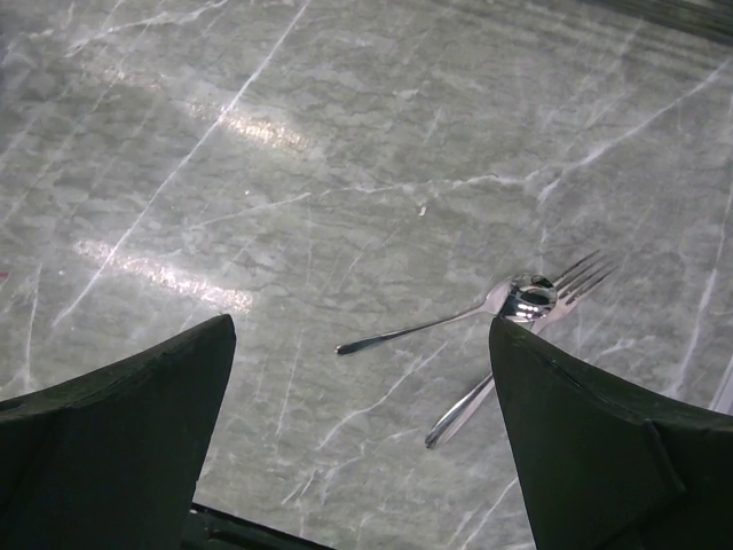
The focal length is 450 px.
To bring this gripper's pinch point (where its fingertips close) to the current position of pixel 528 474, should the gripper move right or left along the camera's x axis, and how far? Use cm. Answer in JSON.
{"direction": "right", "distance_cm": 4.4}

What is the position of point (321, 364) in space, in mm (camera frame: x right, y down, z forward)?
(-41, 71, 345)

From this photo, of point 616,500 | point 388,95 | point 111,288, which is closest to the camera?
point 616,500

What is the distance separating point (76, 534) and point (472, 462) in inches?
12.68

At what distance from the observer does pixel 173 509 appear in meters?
0.107

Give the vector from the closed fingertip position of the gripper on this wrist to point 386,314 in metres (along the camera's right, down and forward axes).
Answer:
(0.014, 0.013, 0.190)

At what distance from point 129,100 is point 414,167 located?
212 mm

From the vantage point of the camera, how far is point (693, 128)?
319 millimetres

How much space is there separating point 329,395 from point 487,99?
0.816ft

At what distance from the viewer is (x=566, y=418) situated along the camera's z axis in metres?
0.089

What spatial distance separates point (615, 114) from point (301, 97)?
22.4 cm

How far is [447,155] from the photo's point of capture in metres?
0.324

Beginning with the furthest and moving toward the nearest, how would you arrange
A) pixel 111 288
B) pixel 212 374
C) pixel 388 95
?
pixel 111 288, pixel 388 95, pixel 212 374

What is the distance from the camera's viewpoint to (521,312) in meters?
0.312

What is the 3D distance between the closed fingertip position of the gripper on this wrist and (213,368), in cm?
4.7

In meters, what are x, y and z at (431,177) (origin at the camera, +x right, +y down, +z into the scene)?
(0.041, -0.069, 0.326)

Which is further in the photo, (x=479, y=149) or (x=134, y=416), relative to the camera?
(x=479, y=149)

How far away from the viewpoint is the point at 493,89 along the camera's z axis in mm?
318

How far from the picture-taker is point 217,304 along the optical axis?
34.1 centimetres

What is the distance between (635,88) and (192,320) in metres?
0.365

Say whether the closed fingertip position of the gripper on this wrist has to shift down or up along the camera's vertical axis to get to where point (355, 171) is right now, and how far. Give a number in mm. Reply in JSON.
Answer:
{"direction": "up", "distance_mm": 92}

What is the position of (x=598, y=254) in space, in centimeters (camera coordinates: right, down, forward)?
(16.5, -1.3, 33.1)

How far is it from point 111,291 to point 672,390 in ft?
1.433

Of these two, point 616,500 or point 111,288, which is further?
point 111,288

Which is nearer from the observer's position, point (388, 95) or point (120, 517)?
point (120, 517)

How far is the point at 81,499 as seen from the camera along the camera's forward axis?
75 mm

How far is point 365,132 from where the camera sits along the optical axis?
0.323 metres
